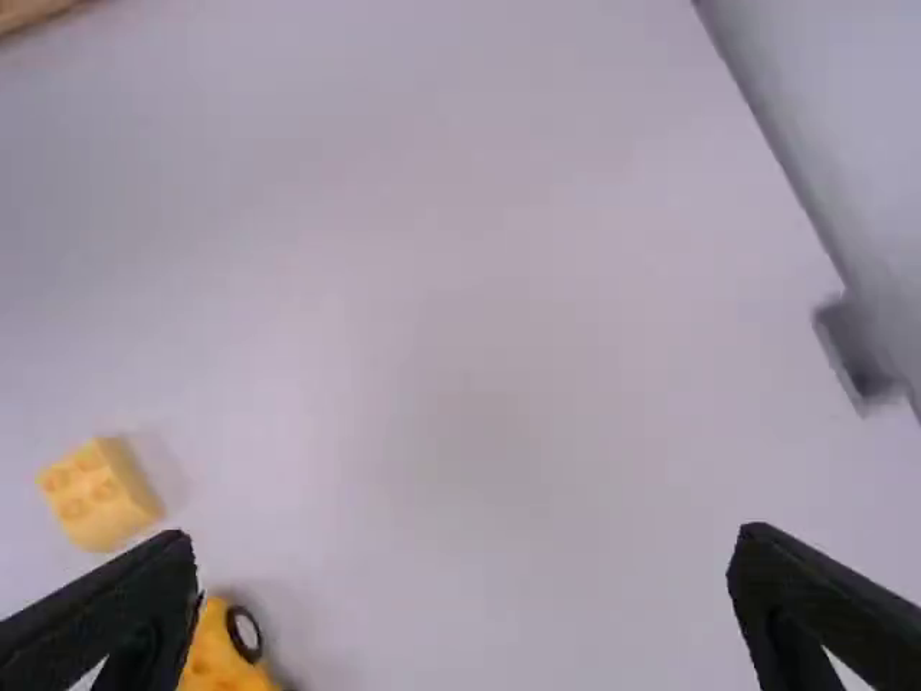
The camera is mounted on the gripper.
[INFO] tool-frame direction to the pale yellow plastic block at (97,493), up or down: down
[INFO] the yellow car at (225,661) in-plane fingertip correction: 10.5 cm left and 15.7 cm down
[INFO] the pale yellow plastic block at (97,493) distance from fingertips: 23.3 cm
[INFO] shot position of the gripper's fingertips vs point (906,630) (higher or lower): higher
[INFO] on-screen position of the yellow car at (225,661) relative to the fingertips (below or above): below
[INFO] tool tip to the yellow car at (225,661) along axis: 9.1 cm
